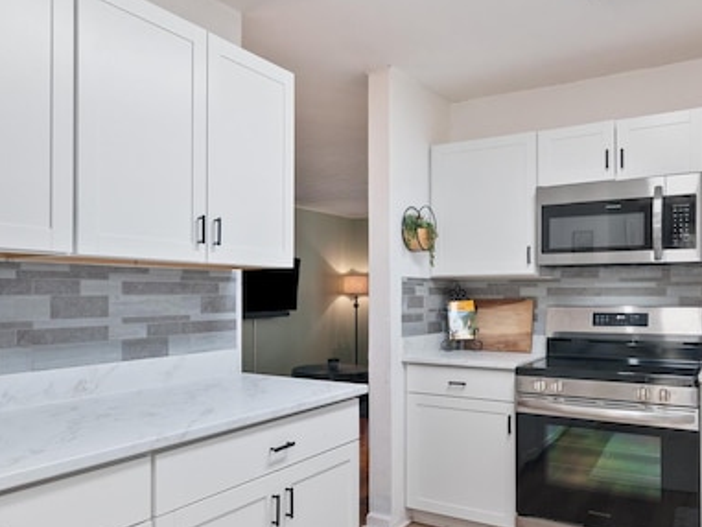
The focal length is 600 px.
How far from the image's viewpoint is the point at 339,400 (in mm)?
2045

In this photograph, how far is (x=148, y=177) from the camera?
184 cm

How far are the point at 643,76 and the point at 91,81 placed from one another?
9.44 feet

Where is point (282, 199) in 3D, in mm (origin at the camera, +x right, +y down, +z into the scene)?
(-268, -248, 2347)

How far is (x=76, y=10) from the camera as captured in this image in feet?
5.45

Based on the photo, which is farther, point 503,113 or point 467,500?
point 503,113

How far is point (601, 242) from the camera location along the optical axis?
3.02 meters

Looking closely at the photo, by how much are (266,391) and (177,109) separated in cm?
97

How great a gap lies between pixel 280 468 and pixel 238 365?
2.58 feet

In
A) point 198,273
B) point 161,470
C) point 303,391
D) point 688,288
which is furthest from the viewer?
point 688,288

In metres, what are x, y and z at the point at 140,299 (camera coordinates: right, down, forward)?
(-0.76, 0.13, 2.15)

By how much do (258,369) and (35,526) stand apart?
5.71 meters

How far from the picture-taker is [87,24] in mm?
1684

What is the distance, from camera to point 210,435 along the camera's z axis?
1.57m

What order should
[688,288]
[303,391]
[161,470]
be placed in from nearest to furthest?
[161,470]
[303,391]
[688,288]

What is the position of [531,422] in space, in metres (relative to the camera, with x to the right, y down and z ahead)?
(0.86, 0.76, 2.84)

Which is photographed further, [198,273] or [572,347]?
[572,347]

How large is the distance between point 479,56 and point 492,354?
5.33 feet

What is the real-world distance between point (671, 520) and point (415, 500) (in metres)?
1.25

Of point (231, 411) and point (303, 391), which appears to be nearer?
point (231, 411)

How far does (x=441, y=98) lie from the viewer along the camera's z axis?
380cm

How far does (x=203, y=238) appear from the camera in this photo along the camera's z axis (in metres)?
2.01

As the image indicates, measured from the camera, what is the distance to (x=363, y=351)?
860cm
